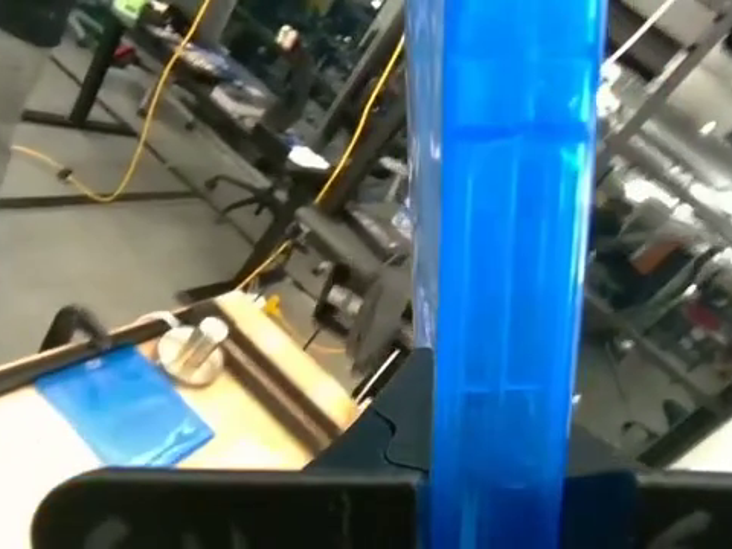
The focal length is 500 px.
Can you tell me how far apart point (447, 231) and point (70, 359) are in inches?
26.80

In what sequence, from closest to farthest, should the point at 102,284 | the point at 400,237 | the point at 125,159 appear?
the point at 400,237 < the point at 102,284 < the point at 125,159

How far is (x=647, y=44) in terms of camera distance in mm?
3119

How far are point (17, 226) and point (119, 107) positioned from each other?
1746 millimetres

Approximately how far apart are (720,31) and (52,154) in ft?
12.971

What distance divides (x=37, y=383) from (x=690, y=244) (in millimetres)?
3816

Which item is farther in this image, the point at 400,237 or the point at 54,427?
the point at 400,237

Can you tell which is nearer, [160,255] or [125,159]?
[160,255]

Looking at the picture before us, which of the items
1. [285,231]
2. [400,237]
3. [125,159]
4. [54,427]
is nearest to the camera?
[54,427]

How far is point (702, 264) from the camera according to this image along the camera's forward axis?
3.311 m

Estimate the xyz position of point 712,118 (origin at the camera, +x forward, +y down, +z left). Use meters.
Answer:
(3.203, -1.044, -2.315)

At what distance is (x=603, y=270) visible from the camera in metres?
3.543

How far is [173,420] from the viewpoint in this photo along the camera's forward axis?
64.3 centimetres

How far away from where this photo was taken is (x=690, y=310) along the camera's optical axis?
10.959 feet

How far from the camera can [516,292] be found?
0.053m

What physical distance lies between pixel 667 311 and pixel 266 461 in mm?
3533

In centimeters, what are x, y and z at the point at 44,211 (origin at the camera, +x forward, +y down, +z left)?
(223.4, -28.2, 143.2)

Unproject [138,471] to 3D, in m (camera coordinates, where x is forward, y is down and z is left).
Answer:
(0.036, 0.014, 0.017)

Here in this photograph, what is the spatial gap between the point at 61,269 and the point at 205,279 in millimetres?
686

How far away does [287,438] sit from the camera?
0.750 meters

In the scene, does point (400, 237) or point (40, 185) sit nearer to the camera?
point (400, 237)

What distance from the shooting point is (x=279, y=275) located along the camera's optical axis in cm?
298.5

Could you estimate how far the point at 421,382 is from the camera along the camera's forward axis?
8.3cm
